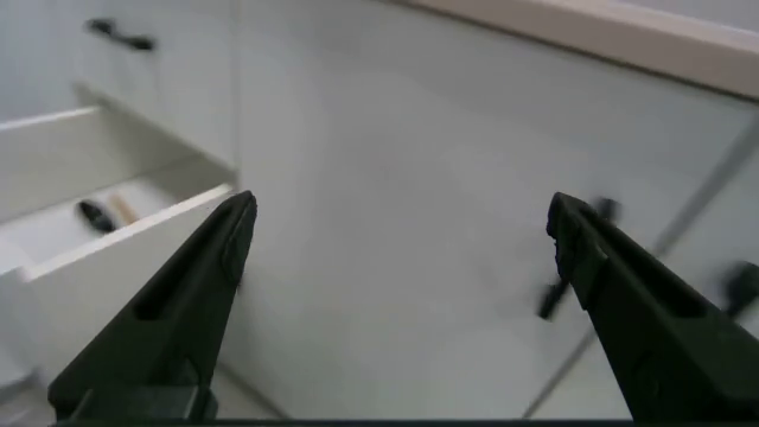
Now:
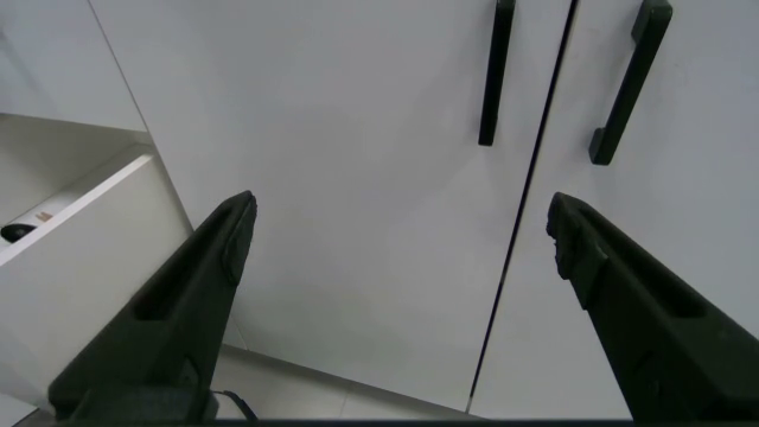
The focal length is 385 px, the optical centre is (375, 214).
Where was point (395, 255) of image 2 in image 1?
[415, 364]
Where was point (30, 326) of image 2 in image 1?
[76, 313]
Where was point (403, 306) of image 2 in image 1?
[405, 410]
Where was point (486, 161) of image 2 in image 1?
[534, 327]
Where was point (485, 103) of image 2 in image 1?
[553, 289]
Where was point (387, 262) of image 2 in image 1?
[404, 367]
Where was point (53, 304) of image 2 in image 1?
[102, 298]
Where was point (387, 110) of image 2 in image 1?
[457, 247]
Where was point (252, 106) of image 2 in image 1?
[336, 192]
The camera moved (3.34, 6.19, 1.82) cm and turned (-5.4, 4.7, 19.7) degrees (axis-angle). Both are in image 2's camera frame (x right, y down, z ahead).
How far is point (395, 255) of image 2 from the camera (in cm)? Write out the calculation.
Same point in image 1: (415, 364)
Lens distortion: small
Without the rotation = (415, 364) rotated by (5.4, -4.7, -19.7) degrees = (423, 307)
Parallax in y = 307 - 255 = 52 px
Pixels from centre = 307 - 214 = 93 px
Depth = (focal length × move down - pixels from centre × move ahead) / parallax = (385 × 6.19 - 93 × 1.82) / 52 = (2383.15 - 169.26) / 52 = 2213.89 / 52 = 42.6 cm
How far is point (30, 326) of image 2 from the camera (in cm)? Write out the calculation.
Same point in image 1: (76, 313)
Lens distortion: small
Without the rotation = (76, 313) rotated by (5.4, -4.7, -19.7) degrees = (81, 383)
Parallax in y = 383 - 326 = 57 px
Pixels from centre = 383 - 214 = 169 px
Depth = (focal length × move down - pixels from centre × move ahead) / parallax = (385 × 6.19 - 169 × 1.82) / 57 = (2383.15 - 307.58) / 57 = 2075.57 / 57 = 36.4 cm
